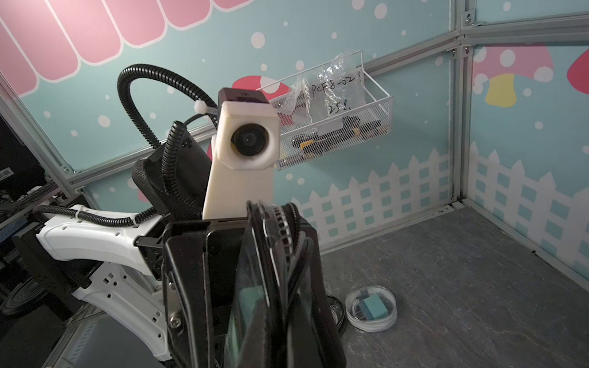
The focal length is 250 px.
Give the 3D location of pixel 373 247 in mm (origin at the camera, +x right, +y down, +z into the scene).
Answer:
(214, 163, 704)

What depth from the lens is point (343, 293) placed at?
61.5 cm

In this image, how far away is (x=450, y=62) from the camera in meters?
0.633

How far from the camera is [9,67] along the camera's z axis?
0.468 m

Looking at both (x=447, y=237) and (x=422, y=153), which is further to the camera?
(x=422, y=153)

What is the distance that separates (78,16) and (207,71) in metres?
0.270

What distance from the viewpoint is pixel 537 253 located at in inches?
23.26

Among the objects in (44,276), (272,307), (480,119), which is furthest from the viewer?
(480,119)

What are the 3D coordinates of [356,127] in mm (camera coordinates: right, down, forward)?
(121, -107, 503)

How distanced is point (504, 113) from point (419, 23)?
0.874 feet

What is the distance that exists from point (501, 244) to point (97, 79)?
99.0cm

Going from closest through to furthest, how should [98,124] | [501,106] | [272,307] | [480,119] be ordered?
[272,307], [98,124], [501,106], [480,119]

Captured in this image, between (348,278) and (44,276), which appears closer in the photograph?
(44,276)

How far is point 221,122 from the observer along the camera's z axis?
126 mm

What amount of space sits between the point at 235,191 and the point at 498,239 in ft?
2.319

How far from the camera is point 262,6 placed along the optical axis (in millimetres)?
511

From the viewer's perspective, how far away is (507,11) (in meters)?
0.507

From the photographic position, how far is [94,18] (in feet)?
1.516

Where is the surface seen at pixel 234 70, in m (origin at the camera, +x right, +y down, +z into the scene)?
(-0.141, -0.247, 0.554)

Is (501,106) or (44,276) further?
(501,106)

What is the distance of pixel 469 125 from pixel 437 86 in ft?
0.441

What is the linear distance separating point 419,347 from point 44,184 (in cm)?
107.0

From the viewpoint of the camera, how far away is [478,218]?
0.693m
